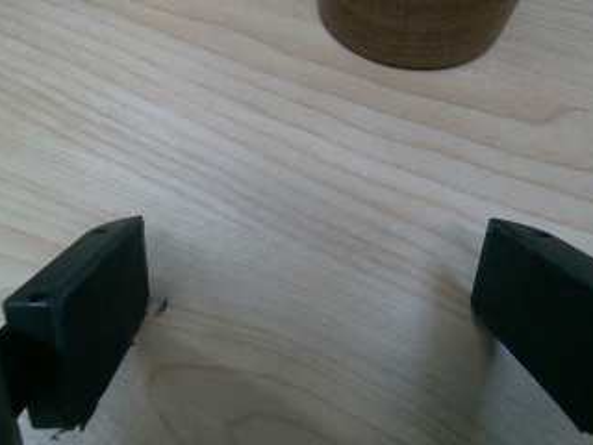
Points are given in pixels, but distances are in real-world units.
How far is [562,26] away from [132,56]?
0.157m

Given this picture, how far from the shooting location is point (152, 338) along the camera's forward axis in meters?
0.094

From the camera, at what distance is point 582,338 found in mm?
66

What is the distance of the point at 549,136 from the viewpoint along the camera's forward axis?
0.424ft

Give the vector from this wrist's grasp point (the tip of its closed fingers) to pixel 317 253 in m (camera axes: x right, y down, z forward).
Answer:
(0.004, 0.002, -0.006)

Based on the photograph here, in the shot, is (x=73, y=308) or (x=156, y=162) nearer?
(x=73, y=308)

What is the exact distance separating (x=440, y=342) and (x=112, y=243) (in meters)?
0.077

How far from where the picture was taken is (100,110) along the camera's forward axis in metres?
0.126

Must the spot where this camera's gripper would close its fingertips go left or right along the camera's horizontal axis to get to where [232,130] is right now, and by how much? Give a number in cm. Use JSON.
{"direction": "left", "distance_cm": 2.1}

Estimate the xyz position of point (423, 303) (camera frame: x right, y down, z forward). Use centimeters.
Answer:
(3.1, 2.0, 10.2)

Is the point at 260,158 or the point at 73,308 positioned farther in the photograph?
the point at 260,158

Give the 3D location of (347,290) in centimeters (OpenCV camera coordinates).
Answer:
(1.3, 1.7, 10.3)

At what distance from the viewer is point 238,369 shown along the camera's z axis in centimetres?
9.2

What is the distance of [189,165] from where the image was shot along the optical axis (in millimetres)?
118

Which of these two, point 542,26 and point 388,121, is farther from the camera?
point 542,26

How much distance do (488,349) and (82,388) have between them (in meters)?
0.087

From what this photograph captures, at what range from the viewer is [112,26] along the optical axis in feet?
0.477

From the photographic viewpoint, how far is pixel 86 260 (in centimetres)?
6.4

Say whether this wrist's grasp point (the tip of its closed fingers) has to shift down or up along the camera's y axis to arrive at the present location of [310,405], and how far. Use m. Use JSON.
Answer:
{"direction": "down", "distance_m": 0.034}

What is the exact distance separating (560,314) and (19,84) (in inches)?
6.43

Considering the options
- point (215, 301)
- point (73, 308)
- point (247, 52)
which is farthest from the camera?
point (247, 52)

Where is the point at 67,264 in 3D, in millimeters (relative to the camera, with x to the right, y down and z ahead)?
(-38, 7, 64)

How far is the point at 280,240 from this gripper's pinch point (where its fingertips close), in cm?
0.7

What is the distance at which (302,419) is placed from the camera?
0.088 metres

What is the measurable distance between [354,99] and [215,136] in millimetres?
47

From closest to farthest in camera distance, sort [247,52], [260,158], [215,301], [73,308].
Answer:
[73,308]
[215,301]
[260,158]
[247,52]
